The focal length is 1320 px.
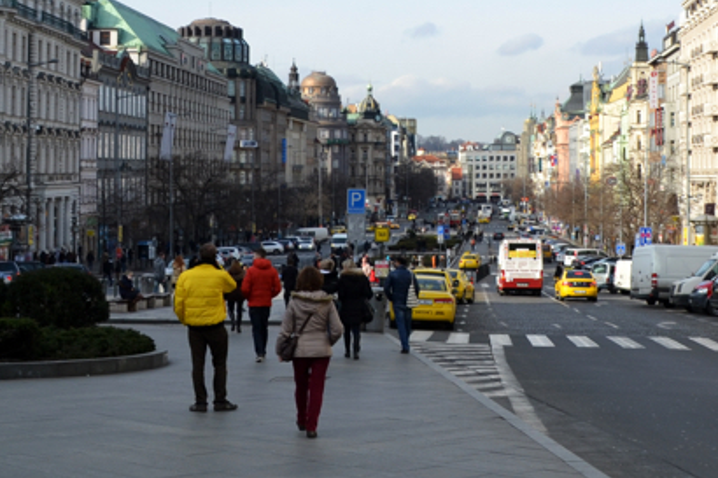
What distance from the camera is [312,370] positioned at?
1275 centimetres

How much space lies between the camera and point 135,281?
52.2 meters

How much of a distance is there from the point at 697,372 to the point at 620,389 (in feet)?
13.1

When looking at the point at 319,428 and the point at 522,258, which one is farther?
the point at 522,258

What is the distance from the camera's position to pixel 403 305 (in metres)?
23.3

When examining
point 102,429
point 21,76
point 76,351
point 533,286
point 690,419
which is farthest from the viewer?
point 21,76

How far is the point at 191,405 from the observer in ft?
48.3

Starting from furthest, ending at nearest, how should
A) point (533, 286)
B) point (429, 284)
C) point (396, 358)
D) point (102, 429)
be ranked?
1. point (533, 286)
2. point (429, 284)
3. point (396, 358)
4. point (102, 429)

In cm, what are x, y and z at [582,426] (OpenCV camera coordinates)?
(254, 213, 1494)

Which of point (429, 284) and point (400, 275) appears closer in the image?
point (400, 275)

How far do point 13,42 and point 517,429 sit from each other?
2585 inches

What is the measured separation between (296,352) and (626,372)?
11003 millimetres

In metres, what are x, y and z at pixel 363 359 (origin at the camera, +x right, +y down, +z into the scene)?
(0.08, 2.01, 22.07)

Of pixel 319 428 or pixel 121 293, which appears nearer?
pixel 319 428

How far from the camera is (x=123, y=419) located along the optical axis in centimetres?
1369

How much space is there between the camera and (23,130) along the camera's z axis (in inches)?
3016

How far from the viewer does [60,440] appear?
40.0 feet

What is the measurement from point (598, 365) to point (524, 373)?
2582mm

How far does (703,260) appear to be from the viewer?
5156 centimetres

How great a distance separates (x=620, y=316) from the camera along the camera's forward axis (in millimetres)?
43710

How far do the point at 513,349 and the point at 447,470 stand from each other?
17085 millimetres

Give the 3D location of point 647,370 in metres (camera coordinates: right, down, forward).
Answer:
(5.02, 2.29, 22.83)

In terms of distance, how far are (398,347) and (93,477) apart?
1540cm
